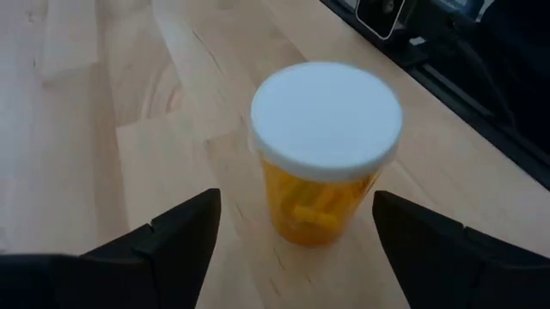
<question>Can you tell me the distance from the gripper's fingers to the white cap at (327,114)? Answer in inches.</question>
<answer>Distance is 1.6 inches.</answer>
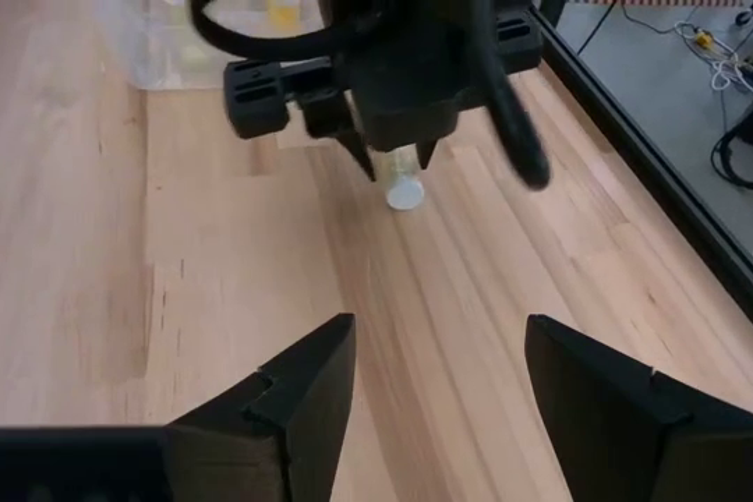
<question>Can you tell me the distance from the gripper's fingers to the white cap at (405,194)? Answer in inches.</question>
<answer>Distance is 9.5 inches.</answer>
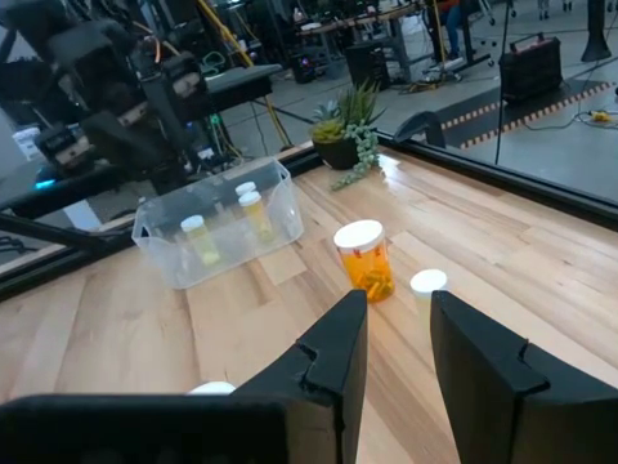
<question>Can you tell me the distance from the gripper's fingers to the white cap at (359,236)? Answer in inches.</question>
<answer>Distance is 10.6 inches.</answer>
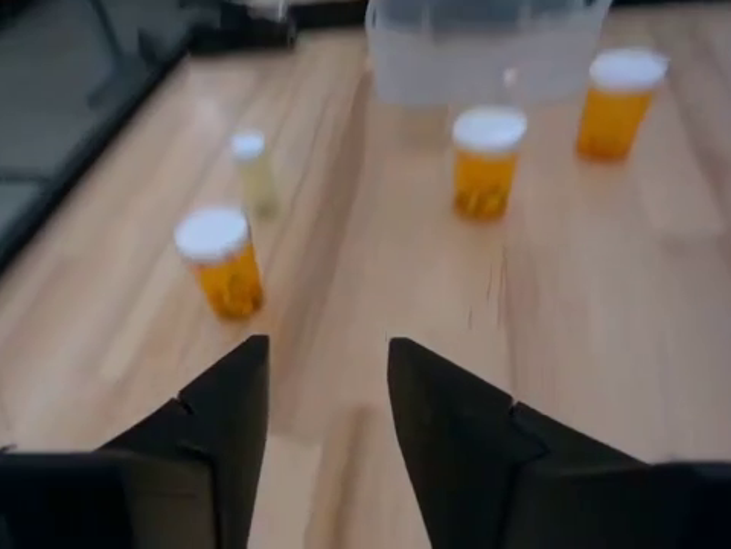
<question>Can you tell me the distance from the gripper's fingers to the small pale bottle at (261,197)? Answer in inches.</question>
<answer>Distance is 11.6 inches.</answer>
